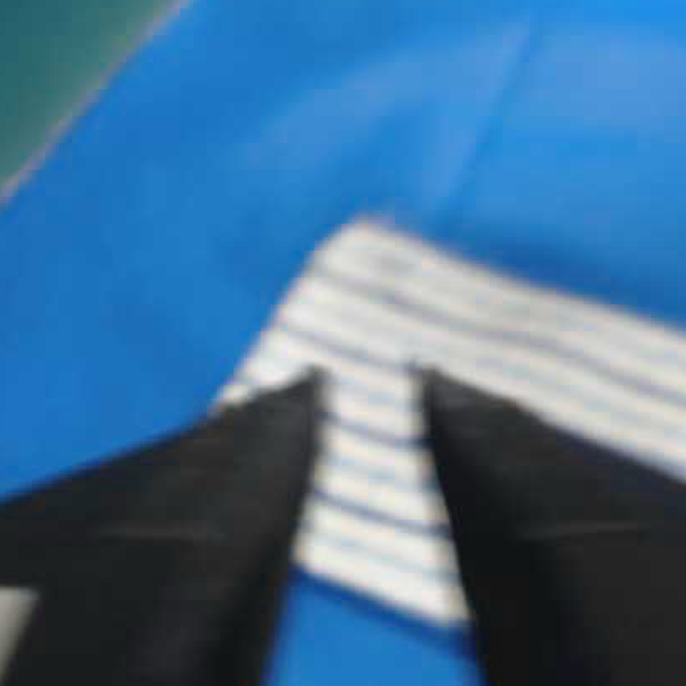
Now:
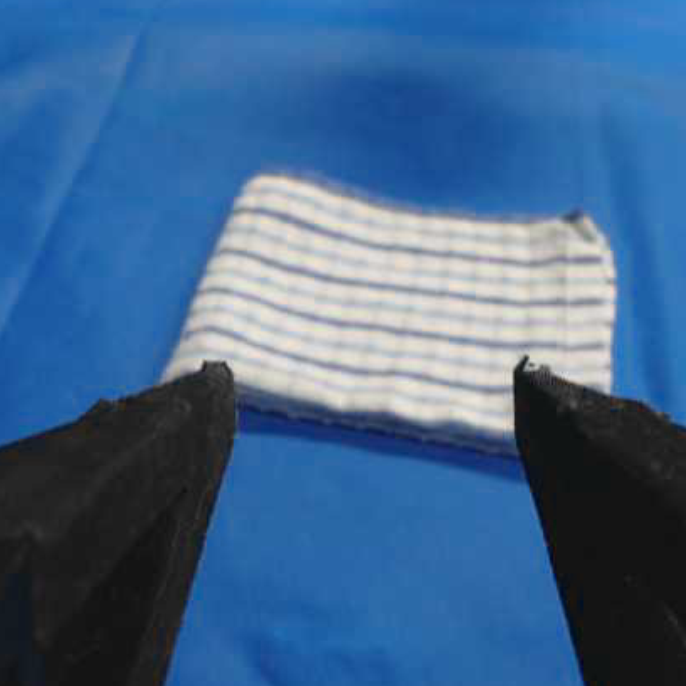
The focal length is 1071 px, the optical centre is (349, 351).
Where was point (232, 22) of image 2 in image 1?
[654, 40]
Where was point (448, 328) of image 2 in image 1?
out of view
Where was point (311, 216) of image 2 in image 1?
out of view
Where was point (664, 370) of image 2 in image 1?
out of view
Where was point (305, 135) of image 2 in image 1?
out of view
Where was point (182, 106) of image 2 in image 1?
[576, 166]
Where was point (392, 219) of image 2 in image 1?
out of view
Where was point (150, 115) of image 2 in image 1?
[532, 173]
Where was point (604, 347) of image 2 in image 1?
out of view
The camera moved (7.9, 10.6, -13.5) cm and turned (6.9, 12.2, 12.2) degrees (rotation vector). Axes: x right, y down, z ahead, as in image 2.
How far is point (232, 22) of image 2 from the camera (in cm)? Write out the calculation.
Match in image 1: (654, 40)
Lens distortion: small
With the camera's turn undone = (654, 40) rotated by (-6.9, -12.2, -12.2) degrees = (360, 152)
Disparity in y = 152 - 22 = 130 px
Pixels from centre = 152 - 351 = -199 px
Depth = (focal length * move down - pixels from centre * move ahead) / disparity = (1071 * 10.6 - (-199) * (-13.5)) / 130 = (11352.6 - 2686.5) / 130 = 8666.1 / 130 = 66.7 cm
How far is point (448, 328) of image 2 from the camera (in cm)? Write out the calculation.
Match in image 1: out of view, so can't triangulate
Estimated depth ≈ 46.3 cm
